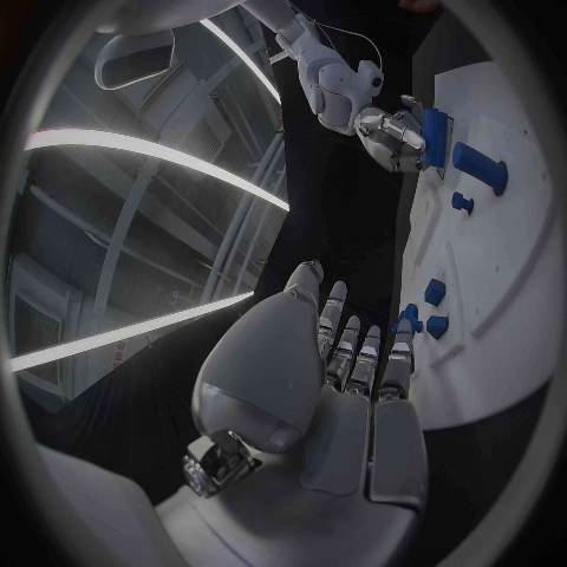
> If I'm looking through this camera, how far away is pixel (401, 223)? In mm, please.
461 millimeters
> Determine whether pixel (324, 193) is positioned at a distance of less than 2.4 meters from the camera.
yes
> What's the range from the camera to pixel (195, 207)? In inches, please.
81.1 inches
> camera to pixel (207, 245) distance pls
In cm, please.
225.8 centimeters
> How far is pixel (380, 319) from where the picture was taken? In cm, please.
103.7 centimeters
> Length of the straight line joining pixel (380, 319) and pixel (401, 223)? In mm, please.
748 millimeters
